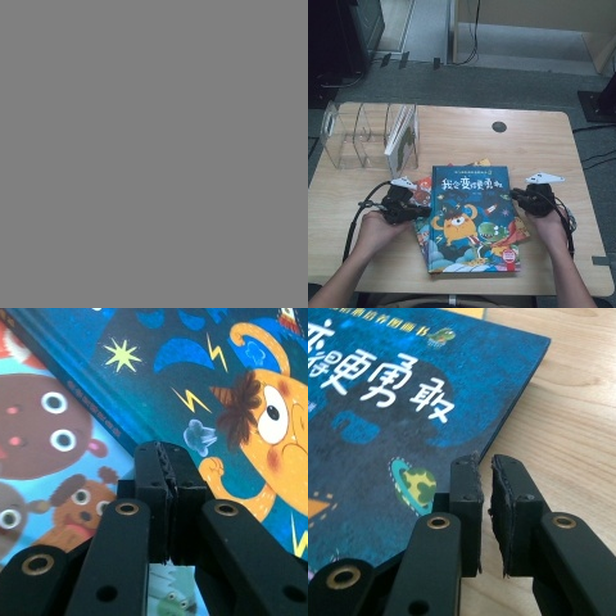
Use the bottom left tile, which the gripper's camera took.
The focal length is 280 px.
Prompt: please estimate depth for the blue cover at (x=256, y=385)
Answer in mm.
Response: 153 mm

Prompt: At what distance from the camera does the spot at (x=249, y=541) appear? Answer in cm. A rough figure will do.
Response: 6 cm

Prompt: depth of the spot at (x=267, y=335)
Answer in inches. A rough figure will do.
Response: 7 in

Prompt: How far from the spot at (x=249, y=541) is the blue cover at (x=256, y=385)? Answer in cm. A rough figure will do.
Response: 11 cm

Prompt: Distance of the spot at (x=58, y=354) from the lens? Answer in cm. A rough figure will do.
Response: 11 cm

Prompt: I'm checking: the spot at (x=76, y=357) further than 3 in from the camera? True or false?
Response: True

